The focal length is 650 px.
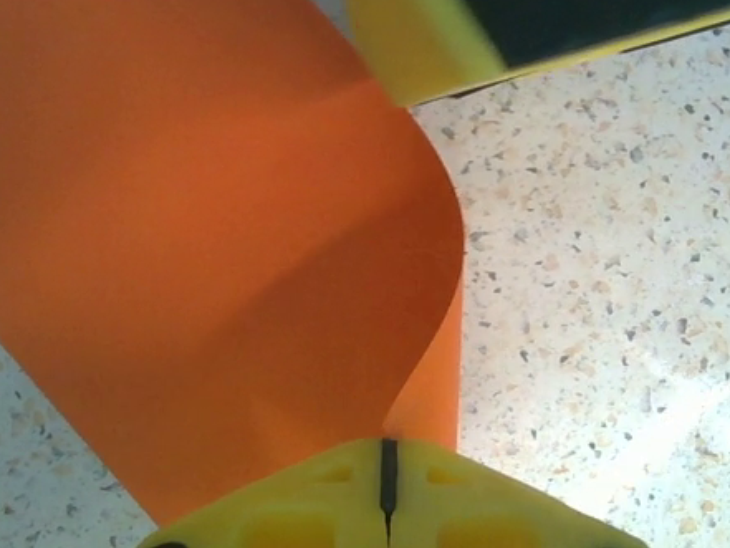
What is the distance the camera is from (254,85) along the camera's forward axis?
141mm

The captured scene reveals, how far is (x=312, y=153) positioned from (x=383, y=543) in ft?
0.308

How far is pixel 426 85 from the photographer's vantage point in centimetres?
8.6

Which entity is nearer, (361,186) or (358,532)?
(358,532)

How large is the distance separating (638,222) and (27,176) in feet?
0.444

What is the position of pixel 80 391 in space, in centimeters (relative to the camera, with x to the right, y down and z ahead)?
(-5.9, 2.4, 13.6)

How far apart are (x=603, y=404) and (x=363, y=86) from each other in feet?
0.291

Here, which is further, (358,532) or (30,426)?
(30,426)

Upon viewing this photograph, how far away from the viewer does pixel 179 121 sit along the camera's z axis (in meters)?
0.140

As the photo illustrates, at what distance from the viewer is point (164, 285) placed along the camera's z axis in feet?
0.454

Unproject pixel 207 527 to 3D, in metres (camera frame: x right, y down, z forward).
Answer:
(-0.016, 0.026, 0.068)

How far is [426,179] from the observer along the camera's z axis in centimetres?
14.2

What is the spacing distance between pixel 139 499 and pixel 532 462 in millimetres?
83

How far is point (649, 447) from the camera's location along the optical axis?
0.143 metres

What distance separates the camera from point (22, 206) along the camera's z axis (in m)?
0.137

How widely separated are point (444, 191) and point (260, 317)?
4.9 centimetres

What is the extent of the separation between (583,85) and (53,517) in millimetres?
149

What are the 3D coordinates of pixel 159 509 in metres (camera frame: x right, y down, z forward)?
(-0.042, 0.048, 0.136)

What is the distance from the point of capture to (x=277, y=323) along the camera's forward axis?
139mm

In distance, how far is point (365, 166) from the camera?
142mm
